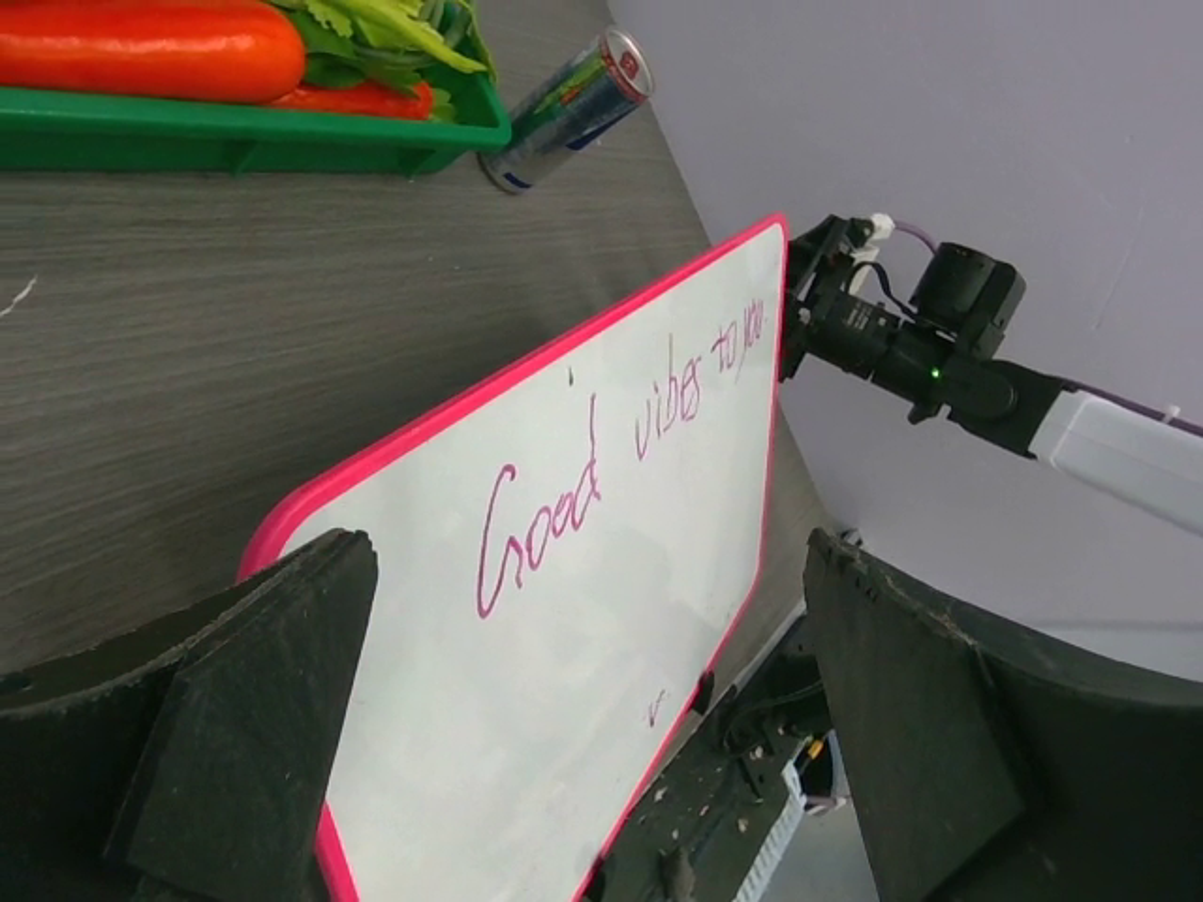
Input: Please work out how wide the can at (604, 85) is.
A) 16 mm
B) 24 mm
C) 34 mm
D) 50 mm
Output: D
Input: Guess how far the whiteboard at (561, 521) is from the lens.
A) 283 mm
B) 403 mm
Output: A
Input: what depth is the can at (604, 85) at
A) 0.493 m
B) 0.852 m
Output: A
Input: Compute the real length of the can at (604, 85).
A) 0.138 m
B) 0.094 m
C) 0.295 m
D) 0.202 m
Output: A
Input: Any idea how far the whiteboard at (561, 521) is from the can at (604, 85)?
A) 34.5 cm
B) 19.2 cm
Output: A
